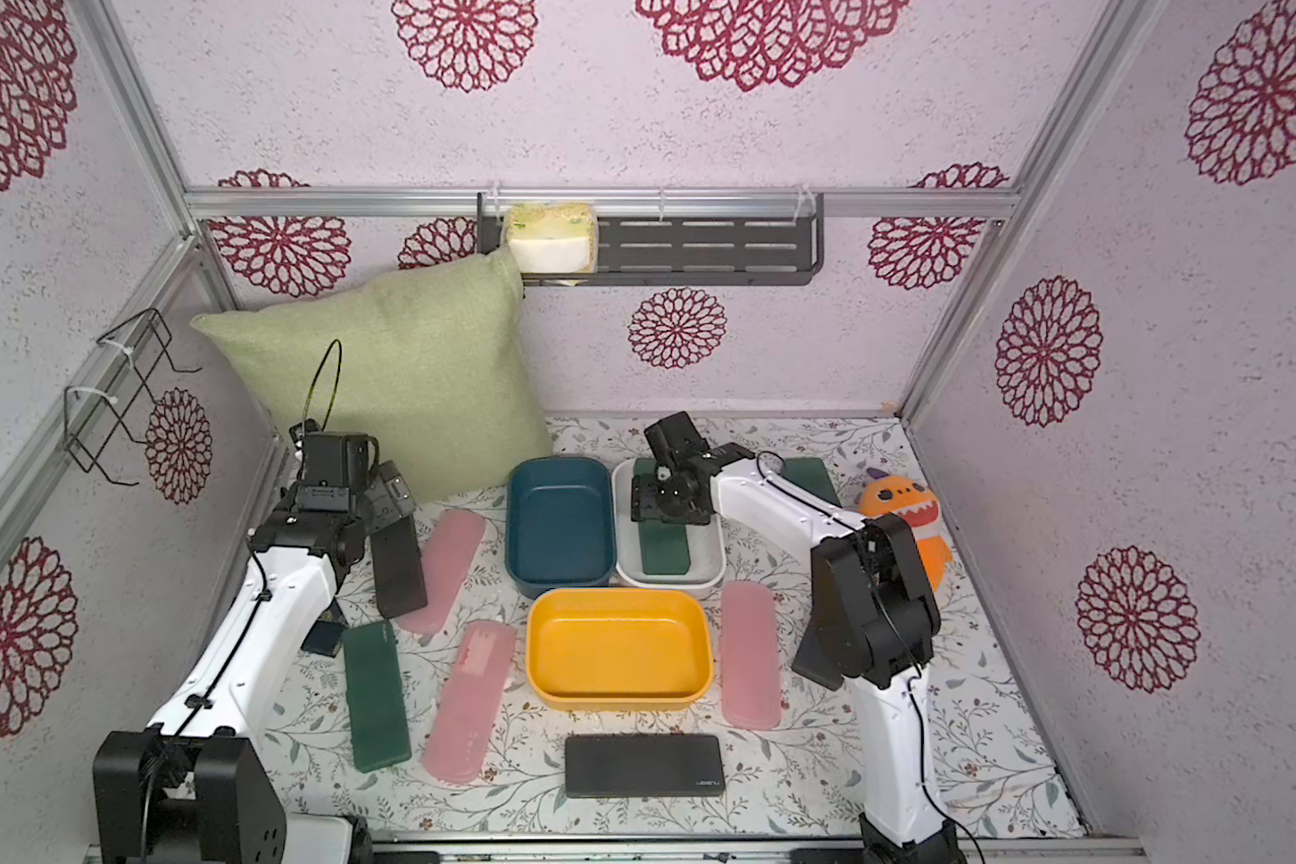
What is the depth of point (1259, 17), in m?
0.648
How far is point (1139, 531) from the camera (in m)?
0.789
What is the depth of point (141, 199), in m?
0.884
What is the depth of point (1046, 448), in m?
0.938
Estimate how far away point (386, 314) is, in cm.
87.4
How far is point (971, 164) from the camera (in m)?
0.940
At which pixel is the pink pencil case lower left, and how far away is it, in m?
(462, 723), 0.876 m
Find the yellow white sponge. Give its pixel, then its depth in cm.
(552, 236), 91.7 cm
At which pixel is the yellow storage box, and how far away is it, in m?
(589, 649), 0.947 m
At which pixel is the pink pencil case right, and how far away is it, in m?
(750, 687), 0.908 m
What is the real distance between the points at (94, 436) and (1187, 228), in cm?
122.3
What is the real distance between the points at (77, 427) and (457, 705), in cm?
56.0
